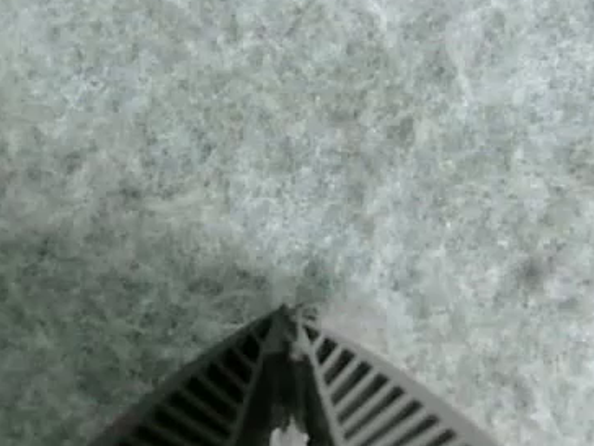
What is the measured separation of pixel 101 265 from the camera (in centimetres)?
13.7

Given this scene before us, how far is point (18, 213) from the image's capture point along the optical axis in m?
0.14

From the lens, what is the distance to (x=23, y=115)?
13.6 cm

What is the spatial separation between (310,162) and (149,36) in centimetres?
3.7

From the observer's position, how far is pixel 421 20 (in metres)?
0.14

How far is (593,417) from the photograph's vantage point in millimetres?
130

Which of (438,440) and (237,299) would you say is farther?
(237,299)

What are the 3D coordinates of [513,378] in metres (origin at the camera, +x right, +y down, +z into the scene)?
(0.039, 0.028, 0.130)

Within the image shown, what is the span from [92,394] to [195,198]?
0.133 feet

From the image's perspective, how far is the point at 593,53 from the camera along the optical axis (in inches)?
5.24

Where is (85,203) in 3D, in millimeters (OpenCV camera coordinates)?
(-38, -4, 135)

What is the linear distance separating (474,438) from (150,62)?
0.09 meters

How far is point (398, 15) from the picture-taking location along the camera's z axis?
13.5 cm

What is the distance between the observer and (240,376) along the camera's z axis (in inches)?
4.58

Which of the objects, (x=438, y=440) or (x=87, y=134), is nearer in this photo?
(x=438, y=440)

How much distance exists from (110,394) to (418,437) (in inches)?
2.53

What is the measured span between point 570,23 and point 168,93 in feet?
0.25

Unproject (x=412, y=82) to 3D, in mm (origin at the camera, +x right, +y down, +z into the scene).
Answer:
(21, -26, 134)

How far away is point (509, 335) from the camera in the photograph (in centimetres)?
13.0

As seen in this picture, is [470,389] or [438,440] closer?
[438,440]

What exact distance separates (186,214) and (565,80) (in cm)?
7.3
